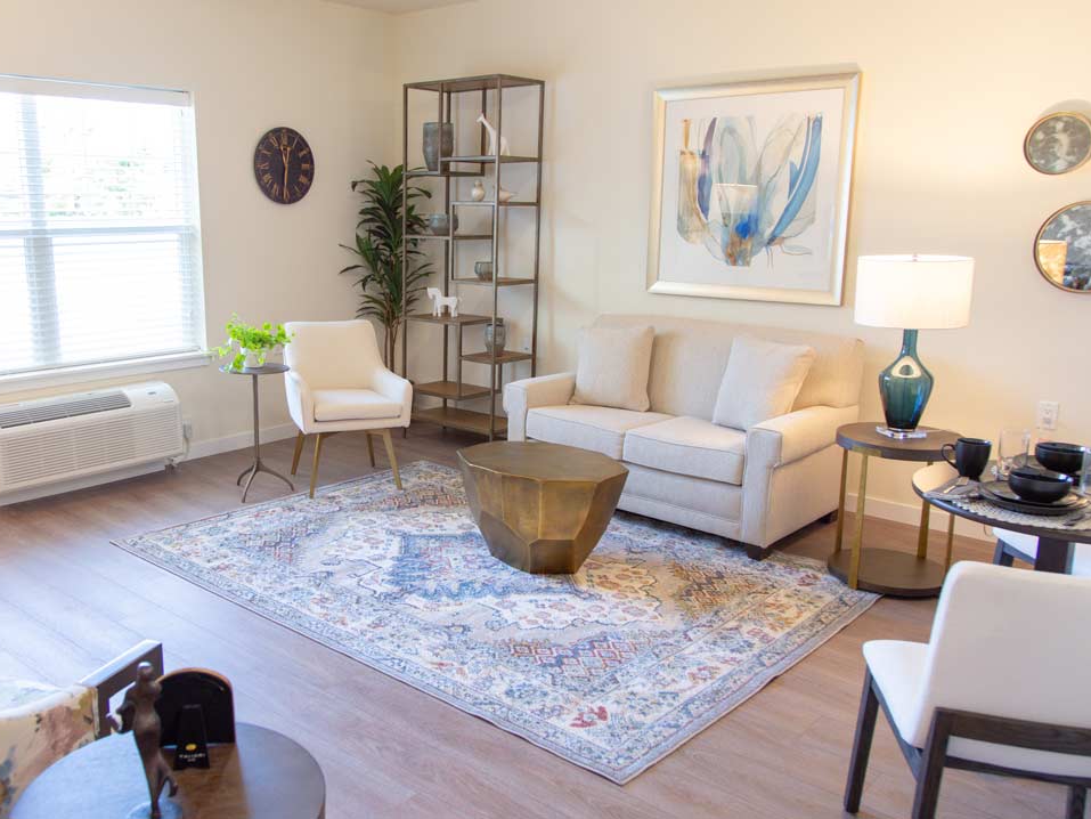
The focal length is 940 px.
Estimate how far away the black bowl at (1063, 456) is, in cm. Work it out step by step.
Edge pixels: (1034, 451), (1083, 463)
Physical span ≈ 14.8 cm
Span in pixels = √((1083 − 1034)² + (463 − 451)²) = 50 px
Depth = focal length × physical span ÷ span in pixels = 940 × 14.8 ÷ 50 = 278.2 cm
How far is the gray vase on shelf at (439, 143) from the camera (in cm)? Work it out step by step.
Edge pixels: (438, 121), (438, 171)
Physical span ≈ 30.3 cm
Span in pixels = 171 − 121 = 50 px
Depth = focal length × physical span ÷ span in pixels = 940 × 30.3 ÷ 50 = 569.6 cm
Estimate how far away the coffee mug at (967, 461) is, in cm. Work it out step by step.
Edge pixels: (943, 455), (991, 455)
Physical span ≈ 14.6 cm
Span in pixels = 991 − 943 = 48 px
Depth = focal length × physical span ÷ span in pixels = 940 × 14.6 ÷ 48 = 285.9 cm
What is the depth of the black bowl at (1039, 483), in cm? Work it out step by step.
Edge pixels: (1007, 478), (1071, 491)
Physical span ≈ 17.8 cm
Span in pixels = √((1071 − 1007)² + (491 − 478)²) = 65 px
Depth = focal length × physical span ÷ span in pixels = 940 × 17.8 ÷ 65 = 257.4 cm
